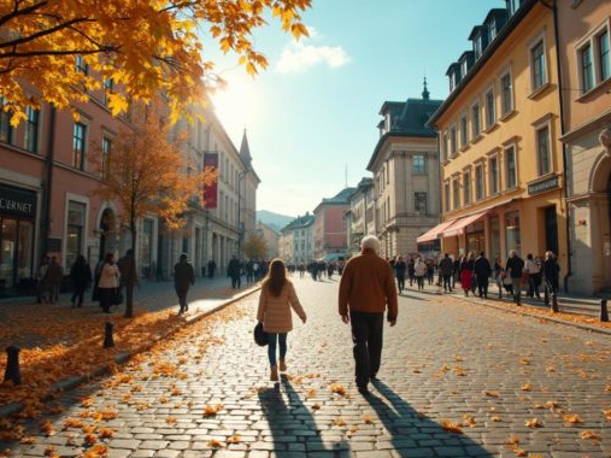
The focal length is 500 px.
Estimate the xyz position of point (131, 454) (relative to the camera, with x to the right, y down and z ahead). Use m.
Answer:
(-1.38, 1.79, 3.93)

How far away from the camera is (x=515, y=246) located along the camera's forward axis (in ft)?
81.1

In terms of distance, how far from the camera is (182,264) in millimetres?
14742

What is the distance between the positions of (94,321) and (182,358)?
5.36m

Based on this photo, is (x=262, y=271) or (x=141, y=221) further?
(x=262, y=271)

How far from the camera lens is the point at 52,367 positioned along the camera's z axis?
6767 mm

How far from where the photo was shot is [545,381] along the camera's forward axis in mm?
6281

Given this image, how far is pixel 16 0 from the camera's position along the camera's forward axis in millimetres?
6114

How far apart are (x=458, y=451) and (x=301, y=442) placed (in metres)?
1.28

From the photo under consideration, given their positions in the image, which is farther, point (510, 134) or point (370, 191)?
point (370, 191)

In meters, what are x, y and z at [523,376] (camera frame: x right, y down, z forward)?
(2.87, 1.94, 6.55)

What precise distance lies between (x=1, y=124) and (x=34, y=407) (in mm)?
16771

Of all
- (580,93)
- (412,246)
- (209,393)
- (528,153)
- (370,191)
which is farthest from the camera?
(370,191)

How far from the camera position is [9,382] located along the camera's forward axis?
5.67m

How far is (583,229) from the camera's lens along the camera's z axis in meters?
18.3

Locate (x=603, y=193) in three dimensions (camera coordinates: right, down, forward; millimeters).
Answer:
(10565, -1259, 17693)

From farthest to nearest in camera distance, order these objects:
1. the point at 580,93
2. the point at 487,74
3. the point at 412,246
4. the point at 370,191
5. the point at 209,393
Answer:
1. the point at 370,191
2. the point at 412,246
3. the point at 487,74
4. the point at 580,93
5. the point at 209,393

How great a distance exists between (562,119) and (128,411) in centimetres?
1983

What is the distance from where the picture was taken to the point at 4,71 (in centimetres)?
673

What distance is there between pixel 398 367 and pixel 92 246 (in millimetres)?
21056

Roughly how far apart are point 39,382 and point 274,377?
9.25 feet

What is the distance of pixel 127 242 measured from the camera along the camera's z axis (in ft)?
99.1
